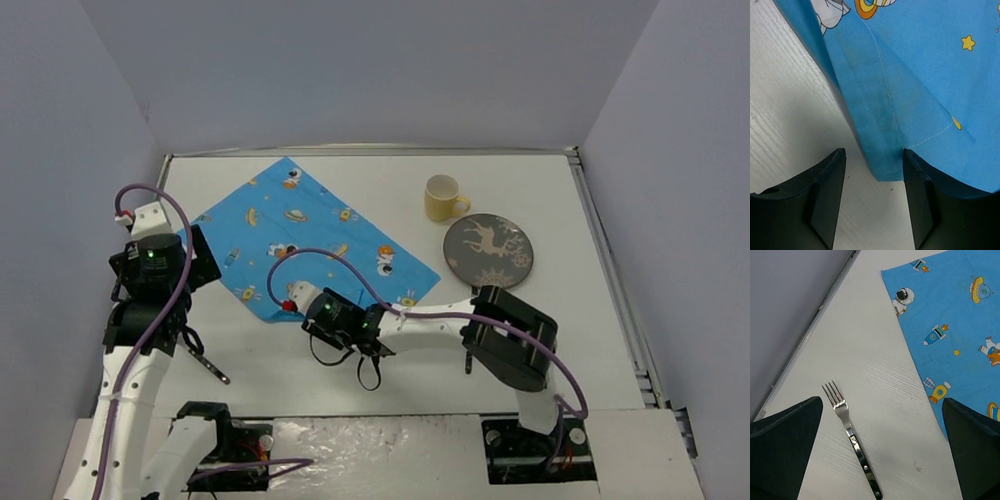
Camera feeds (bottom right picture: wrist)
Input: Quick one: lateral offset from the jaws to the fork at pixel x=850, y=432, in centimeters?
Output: From here, 6.2cm left.
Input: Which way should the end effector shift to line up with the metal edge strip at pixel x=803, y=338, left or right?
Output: Left!
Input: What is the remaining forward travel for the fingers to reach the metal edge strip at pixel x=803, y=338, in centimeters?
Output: 23.9cm.
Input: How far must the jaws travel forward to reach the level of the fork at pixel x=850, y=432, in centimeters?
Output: About 6.9cm, forward only.
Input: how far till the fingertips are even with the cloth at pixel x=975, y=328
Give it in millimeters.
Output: 230mm forward.
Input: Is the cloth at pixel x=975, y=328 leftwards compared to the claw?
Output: No.
